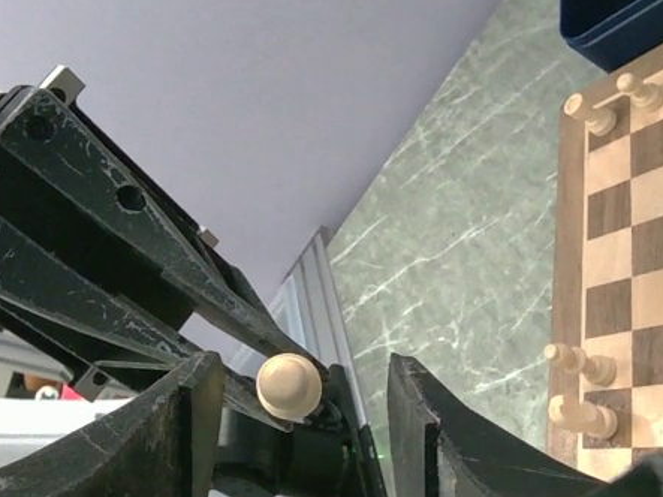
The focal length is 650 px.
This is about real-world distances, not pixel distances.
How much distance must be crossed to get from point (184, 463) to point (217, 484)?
396 millimetres

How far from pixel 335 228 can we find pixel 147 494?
0.696 m

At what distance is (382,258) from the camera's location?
635 mm

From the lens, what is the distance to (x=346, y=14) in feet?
2.029

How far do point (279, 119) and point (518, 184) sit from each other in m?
0.278

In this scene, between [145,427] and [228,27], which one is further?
[228,27]

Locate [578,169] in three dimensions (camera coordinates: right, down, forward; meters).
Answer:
(0.157, -0.050, 0.415)

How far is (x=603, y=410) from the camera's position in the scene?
32.9 centimetres

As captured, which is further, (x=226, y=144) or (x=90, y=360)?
(x=226, y=144)

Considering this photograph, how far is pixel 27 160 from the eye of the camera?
19.3 cm

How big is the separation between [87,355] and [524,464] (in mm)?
178

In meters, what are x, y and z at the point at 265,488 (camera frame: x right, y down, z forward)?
(-0.051, 0.185, 0.491)

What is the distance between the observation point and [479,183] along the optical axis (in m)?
0.544

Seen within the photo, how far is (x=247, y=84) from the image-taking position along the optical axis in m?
0.648

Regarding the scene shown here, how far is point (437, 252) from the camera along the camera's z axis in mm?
562

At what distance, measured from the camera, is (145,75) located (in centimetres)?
62.7

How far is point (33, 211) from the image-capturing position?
0.205 metres

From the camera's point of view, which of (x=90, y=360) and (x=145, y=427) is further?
(x=90, y=360)

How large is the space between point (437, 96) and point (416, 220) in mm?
133

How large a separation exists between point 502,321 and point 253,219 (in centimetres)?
36.8

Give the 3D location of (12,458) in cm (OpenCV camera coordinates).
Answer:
(-23.4, 15.4, 46.6)

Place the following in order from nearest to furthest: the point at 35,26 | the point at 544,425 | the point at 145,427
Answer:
1. the point at 145,427
2. the point at 544,425
3. the point at 35,26

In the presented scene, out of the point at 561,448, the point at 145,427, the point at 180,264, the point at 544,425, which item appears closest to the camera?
the point at 145,427
